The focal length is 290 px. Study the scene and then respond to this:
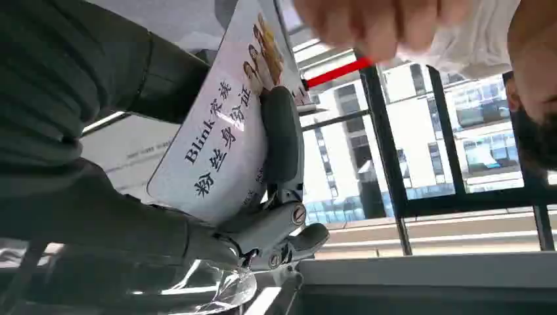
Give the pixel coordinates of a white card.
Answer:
(220, 141)

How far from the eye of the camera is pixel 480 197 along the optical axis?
272.7 centimetres

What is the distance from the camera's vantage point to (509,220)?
2.809 meters

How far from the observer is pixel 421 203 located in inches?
119.90

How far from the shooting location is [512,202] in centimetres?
258.1

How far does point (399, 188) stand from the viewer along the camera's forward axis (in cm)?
316.6
